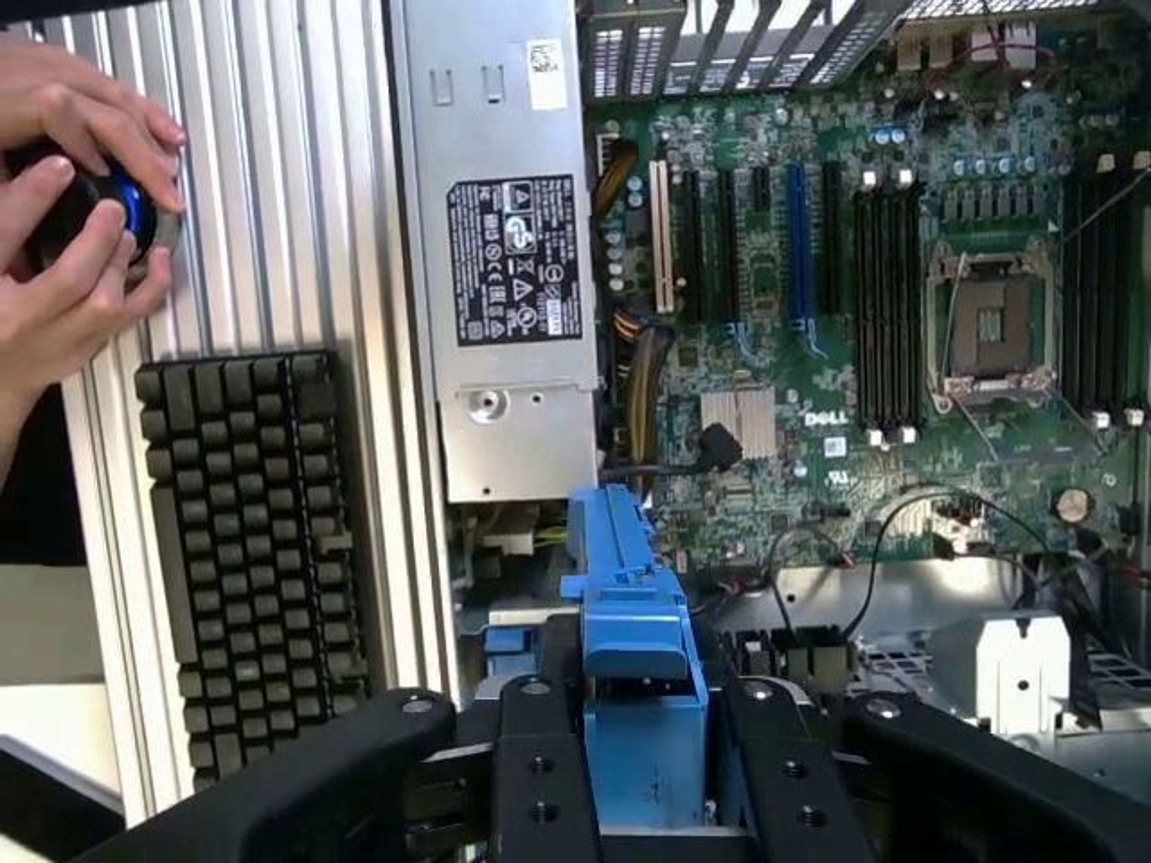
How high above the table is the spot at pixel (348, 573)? ~0.023 m
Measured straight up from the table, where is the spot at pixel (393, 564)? ~0.000 m
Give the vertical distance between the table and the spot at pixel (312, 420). ~0.025 m
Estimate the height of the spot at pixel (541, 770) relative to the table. ~0.372 m
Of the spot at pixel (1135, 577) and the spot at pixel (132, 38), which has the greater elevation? The spot at pixel (1135, 577)
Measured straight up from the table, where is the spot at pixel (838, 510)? ~0.019 m
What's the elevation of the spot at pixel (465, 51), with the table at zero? ~0.166 m
